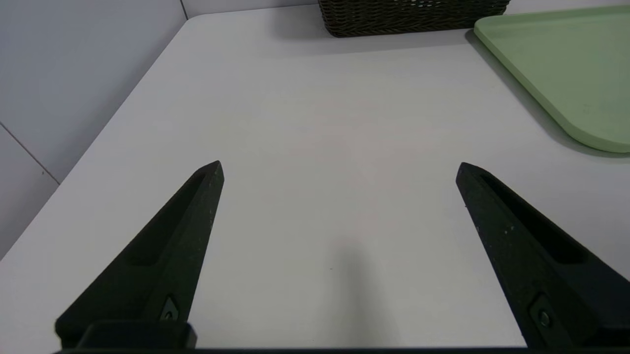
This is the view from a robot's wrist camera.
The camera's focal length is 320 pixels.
(1) Which is the more faraway one, the spot at pixel column 258, row 289 or the spot at pixel column 383, row 201? Return JSON.
Solution: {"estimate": "spot at pixel column 383, row 201"}
(2) Which is the more faraway one, the spot at pixel column 451, row 69 or the spot at pixel column 474, row 136? Return JSON.
Solution: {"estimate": "spot at pixel column 451, row 69"}
(3) Which is the more faraway one, the spot at pixel column 556, row 221 or the large green tray located at column 565, row 64? Return JSON.
Solution: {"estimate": "large green tray located at column 565, row 64"}
(4) Which is the more faraway one, the spot at pixel column 127, row 294 or the spot at pixel column 146, row 107? Return JSON.
Solution: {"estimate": "spot at pixel column 146, row 107"}
